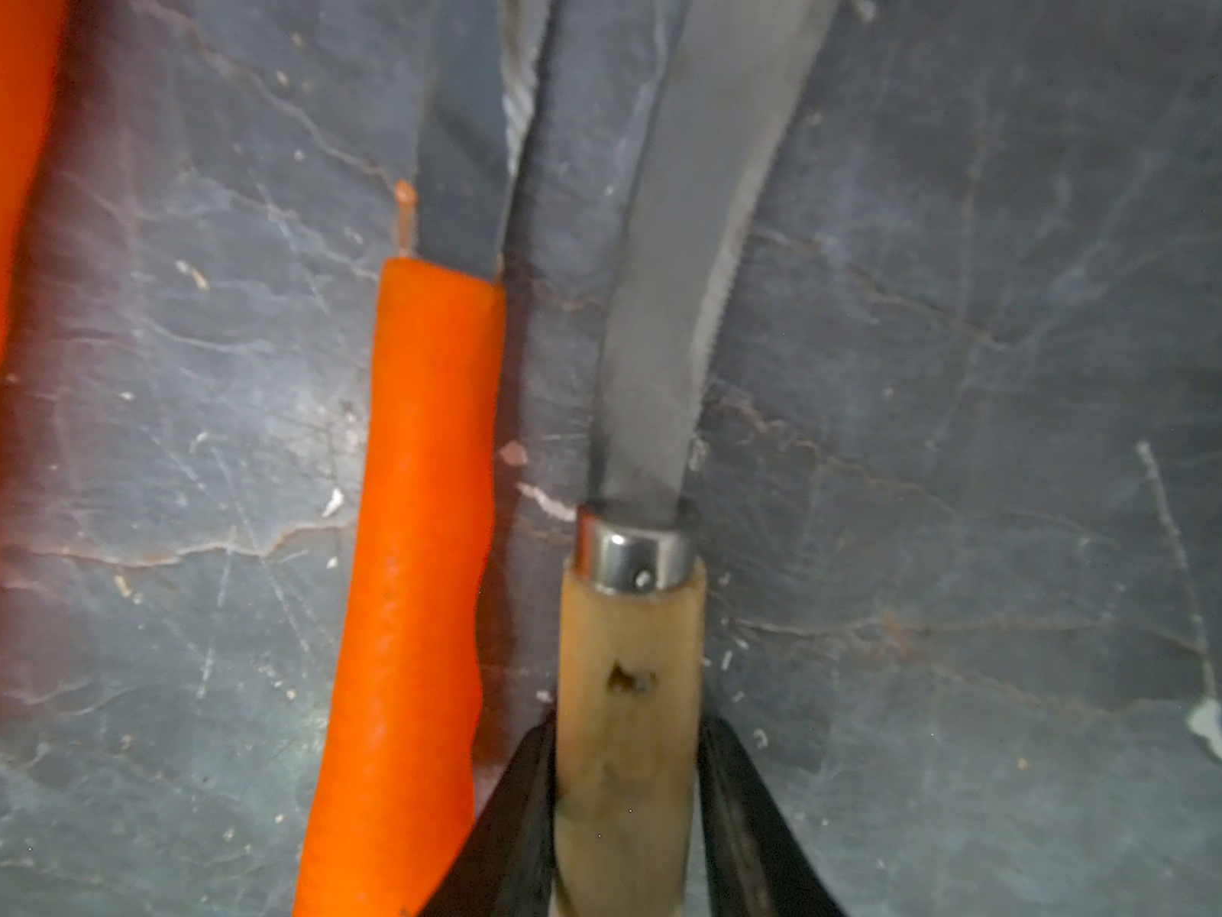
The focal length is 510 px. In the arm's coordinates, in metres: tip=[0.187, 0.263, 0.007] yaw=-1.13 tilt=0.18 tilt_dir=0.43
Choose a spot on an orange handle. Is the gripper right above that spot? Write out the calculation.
Orange handle: pixel (392, 804)
Going straight down, the gripper lands at: (634, 750)
Offset right in the picture ≈ -0.038 m
Offset up in the picture ≈ 0.005 m (measured parallel to the ground, though from here the point appears below the landing spot)
Picture right, in the arm's axes = (cos(yaw), sin(yaw)) = (cos(-1.13), sin(-1.13)) = (0.427, -0.904)
Picture up, in the arm's axes = (-sin(yaw), cos(yaw)) = (0.904, 0.427)
Move = offset right × picture right + offset up × picture up = -0.038 × (0.427, -0.904) + 0.005 × (0.904, 0.427) = (-0.012, 0.036) m
Target = tip + move = (0.187, 0.263) + (-0.012, 0.036) = (0.175, 0.299) m
Length of the move = √((-0.012)² + 0.036²) = 0.038 m
Lined up (within 0.02 m)? 0.038 ≥ 0.02, so no
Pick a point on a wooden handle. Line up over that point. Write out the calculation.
Wooden handle: pixel (631, 647)
Going straight down, the gripper lands at: (634, 750)
Offset right in the picture ≈ 0.000 m
Offset up in the picture ≈ 0.034 m
Picture right, in the arm's axes = (cos(yaw), sin(yaw)) = (cos(-1.13), sin(-1.13)) = (0.427, -0.904)
Picture up, in the arm's axes = (-sin(yaw), cos(yaw)) = (0.904, 0.427)
Move = offset right × picture right + offset up × picture up = 0.000 × (0.427, -0.904) + 0.034 × (0.904, 0.427) = (0.031, 0.015) m
Target = tip + move = (0.187, 0.263) + (0.031, 0.015) = (0.218, 0.278) m
Length of the move = √(0.031² + 0.015²) = 0.034 m
Lined up before moving (within 0.02 m)? 0.034 ≥ 0.02, so no
